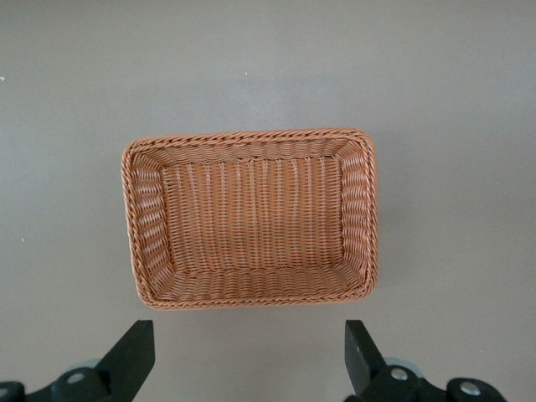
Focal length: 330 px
Operator: How far in front of the tool tip does the brown basket located at (x=244, y=218) sit along the tool axis, ignoring sideways offset in mm?
Robot: Still 341 mm.
Operator: You're looking through the wrist camera. How would you move to aim straight at the brown basket located at (x=244, y=218) in mm?
Robot: The move is 30 mm left and 12 mm up.
